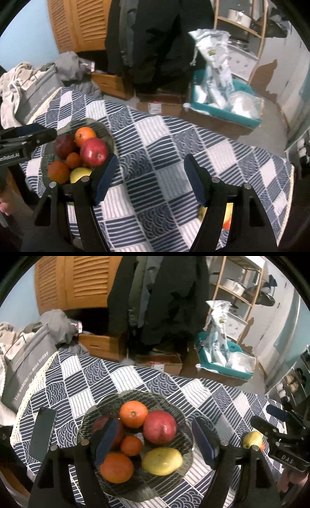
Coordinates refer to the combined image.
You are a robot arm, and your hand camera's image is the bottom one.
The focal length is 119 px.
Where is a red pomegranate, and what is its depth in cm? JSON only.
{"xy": [160, 426], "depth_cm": 21.4}
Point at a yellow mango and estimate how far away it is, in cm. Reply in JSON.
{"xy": [163, 460], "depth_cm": 17.9}
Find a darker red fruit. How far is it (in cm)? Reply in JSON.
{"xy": [100, 423], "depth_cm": 20.9}
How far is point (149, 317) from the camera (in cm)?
42.5
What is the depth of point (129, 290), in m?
0.364
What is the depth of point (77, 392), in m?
0.290
